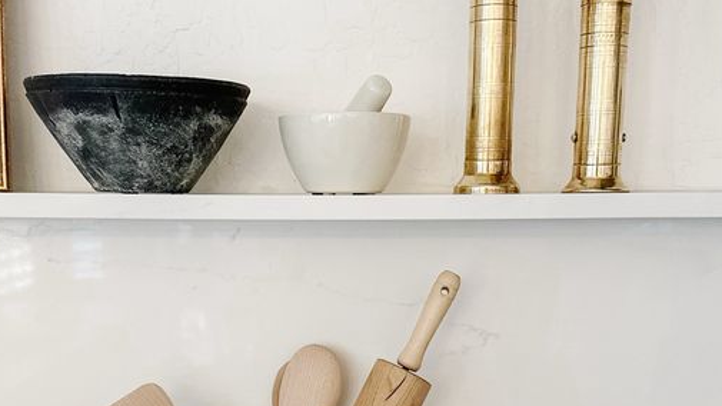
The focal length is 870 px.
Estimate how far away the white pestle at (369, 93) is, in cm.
82.0
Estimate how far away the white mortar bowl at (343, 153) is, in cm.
81.5
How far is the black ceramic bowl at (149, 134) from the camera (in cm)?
78.8
